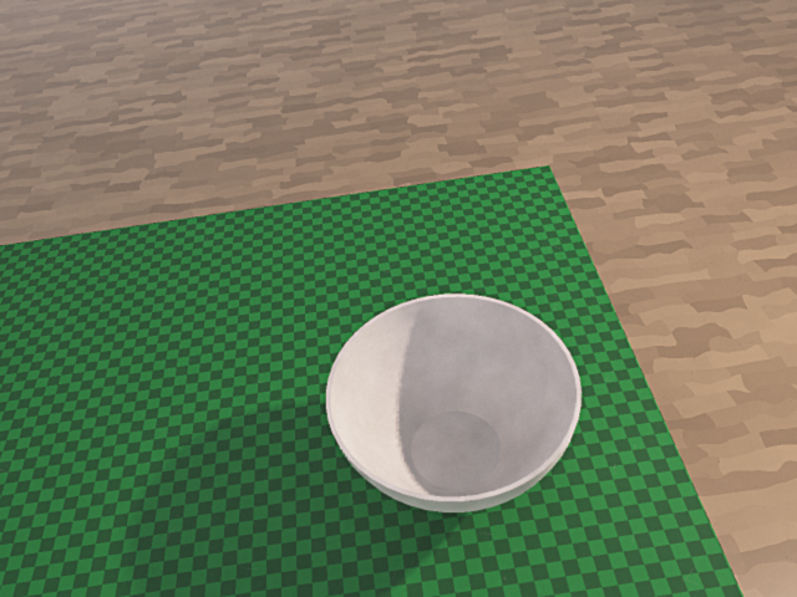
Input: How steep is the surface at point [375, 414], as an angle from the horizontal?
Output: roughly 52 deg
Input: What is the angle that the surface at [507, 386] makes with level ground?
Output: roughly 51 deg
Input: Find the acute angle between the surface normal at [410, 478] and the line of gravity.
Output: roughly 45 deg
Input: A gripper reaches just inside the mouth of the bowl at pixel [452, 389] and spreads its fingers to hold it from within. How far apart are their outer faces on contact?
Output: roughly 16.0 cm
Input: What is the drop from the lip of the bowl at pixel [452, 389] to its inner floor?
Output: roughly 7.8 cm
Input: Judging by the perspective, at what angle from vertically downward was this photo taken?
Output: roughly 44 deg
